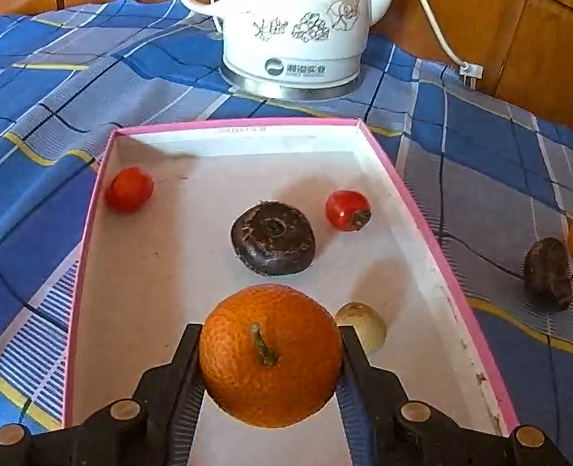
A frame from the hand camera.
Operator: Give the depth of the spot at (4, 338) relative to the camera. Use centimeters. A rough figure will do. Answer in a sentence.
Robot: From the viewpoint of this photo, the spot at (4, 338) is 17 cm away.
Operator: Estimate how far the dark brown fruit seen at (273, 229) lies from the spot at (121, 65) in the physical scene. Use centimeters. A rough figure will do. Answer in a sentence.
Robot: The spot at (121, 65) and the dark brown fruit seen at (273, 229) sit about 28 cm from each other.
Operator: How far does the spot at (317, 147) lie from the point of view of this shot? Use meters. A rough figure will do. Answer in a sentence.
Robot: From the lens, the spot at (317, 147) is about 0.30 m away.
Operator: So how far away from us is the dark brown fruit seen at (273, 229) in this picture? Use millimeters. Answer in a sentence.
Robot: Along the camera's viewing axis, the dark brown fruit seen at (273, 229) is 211 mm out.
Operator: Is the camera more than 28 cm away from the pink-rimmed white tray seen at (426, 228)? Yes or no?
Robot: no
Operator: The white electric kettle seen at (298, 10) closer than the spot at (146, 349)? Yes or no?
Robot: no
